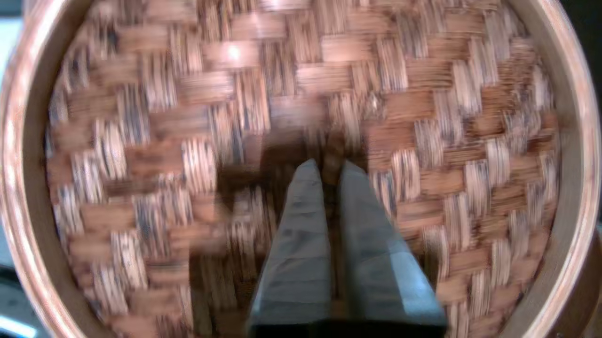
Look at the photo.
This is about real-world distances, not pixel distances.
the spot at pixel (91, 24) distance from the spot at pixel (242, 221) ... 10.9 cm
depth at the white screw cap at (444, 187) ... not in view
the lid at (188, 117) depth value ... 13.2 cm
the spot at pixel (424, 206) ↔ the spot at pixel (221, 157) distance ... 9.6 cm
